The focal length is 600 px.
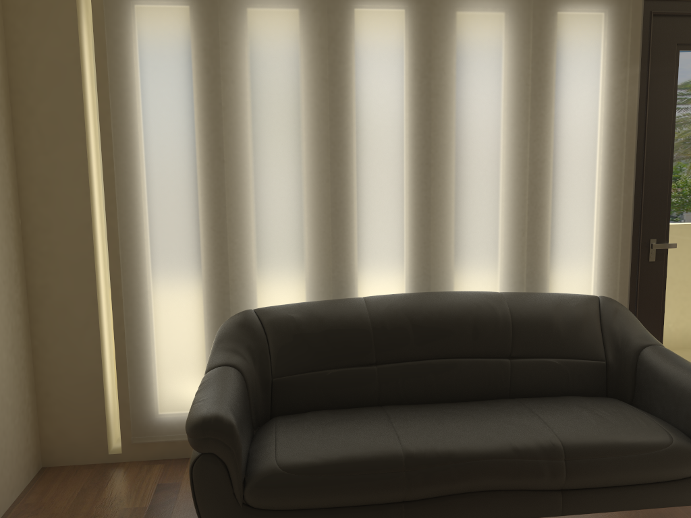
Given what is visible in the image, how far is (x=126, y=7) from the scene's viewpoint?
2958mm

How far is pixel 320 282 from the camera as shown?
3249 mm

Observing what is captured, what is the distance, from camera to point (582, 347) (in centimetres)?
301

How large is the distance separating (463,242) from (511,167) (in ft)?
1.59

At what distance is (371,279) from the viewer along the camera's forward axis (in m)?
3.28

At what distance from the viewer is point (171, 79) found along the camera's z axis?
3.03 meters

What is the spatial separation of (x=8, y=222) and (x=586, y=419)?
2.84 m

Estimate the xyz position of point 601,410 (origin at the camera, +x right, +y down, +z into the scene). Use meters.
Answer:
(1.16, 0.69, 2.71)

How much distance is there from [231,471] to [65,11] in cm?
233

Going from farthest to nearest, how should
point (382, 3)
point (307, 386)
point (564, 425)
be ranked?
point (382, 3) > point (307, 386) > point (564, 425)

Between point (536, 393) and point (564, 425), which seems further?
point (536, 393)

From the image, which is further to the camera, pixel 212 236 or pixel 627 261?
pixel 627 261

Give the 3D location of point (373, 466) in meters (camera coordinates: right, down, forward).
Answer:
(0.11, 0.80, 2.32)

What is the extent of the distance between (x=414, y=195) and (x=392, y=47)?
0.78 m

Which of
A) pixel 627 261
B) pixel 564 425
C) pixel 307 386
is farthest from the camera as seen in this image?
pixel 627 261

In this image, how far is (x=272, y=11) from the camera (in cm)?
304

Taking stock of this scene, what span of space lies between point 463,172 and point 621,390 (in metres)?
1.38

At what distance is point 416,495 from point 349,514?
27cm

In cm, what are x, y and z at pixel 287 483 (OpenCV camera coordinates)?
(-22, 85, 228)

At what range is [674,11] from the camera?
10.8 ft

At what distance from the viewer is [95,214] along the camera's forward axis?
3152 mm

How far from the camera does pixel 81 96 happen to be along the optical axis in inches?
118
